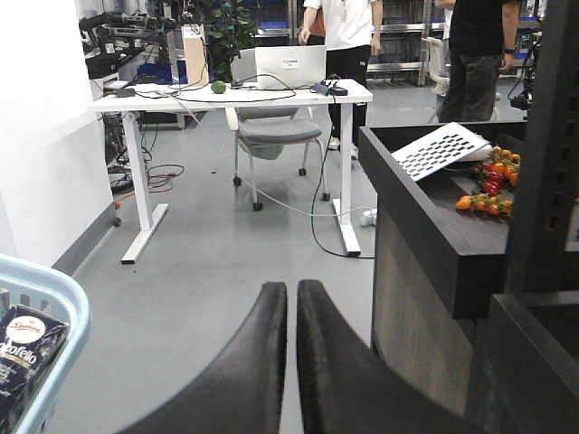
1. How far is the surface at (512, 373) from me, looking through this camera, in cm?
Estimated at 46.9 centimeters.
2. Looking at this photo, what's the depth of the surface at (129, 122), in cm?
Approximately 218.1 centimeters.
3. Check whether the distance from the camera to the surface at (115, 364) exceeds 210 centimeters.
nope
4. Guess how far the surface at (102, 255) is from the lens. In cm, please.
Its depth is about 222.4 centimeters.
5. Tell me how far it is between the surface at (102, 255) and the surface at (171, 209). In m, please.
They're about 0.608 meters apart.
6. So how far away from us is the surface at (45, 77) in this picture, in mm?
I'd estimate 1901 millimeters.
